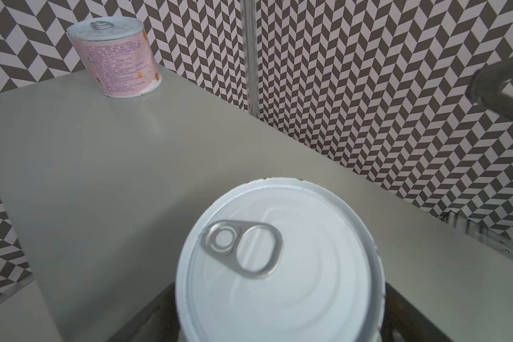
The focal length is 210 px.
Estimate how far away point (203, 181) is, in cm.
18.2
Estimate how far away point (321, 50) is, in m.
0.58
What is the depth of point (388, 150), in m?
0.64
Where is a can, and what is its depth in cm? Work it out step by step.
Location: (280, 277)
Endpoints: (179, 260), (380, 260)
Span in pixels = 380 − 179 = 201 px
Real span ≈ 7.6 cm
Distance = focal length × real span ÷ span in pixels = 210 × 7.6 ÷ 201 = 7.9 cm
